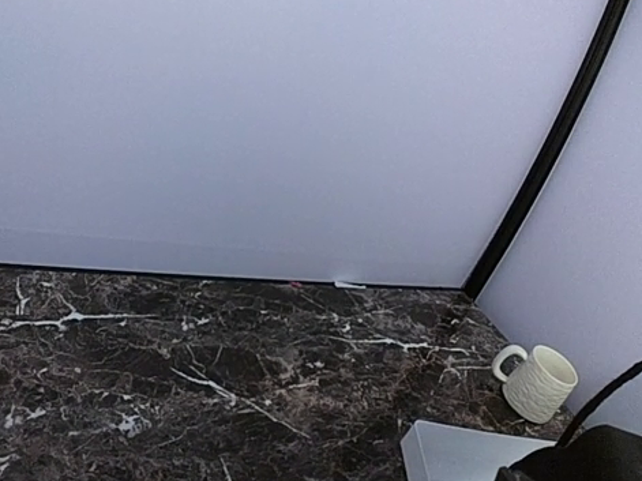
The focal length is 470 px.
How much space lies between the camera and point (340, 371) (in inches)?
23.29

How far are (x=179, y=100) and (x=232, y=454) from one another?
0.406 metres

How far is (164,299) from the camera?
58.1cm

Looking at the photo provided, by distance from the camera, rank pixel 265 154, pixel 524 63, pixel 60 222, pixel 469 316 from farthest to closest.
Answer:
1. pixel 469 316
2. pixel 524 63
3. pixel 265 154
4. pixel 60 222

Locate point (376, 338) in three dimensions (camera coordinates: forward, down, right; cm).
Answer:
(68.9, 14.6, 8.5)

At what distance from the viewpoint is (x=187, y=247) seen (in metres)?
0.651

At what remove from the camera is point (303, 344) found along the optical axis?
0.614 meters

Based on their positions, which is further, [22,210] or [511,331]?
[511,331]

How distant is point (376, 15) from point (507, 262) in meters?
0.612

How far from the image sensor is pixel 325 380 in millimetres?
569

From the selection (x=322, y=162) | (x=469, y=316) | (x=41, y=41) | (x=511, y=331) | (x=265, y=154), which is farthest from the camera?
(x=511, y=331)

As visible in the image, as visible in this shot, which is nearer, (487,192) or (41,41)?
(41,41)

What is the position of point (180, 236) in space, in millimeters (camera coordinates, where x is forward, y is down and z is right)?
(636, -7, -196)

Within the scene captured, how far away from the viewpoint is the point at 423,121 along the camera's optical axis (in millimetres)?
714

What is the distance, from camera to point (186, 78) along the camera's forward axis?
0.521m

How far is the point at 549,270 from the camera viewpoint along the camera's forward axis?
871mm

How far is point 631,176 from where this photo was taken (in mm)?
733

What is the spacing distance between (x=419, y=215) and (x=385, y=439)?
0.429m

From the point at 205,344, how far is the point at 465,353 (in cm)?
44.1

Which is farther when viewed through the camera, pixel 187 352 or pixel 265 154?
pixel 265 154

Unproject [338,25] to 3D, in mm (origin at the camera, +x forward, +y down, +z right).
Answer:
(565, -279, 26)

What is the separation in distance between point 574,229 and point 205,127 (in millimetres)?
707

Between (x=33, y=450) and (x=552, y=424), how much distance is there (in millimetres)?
724
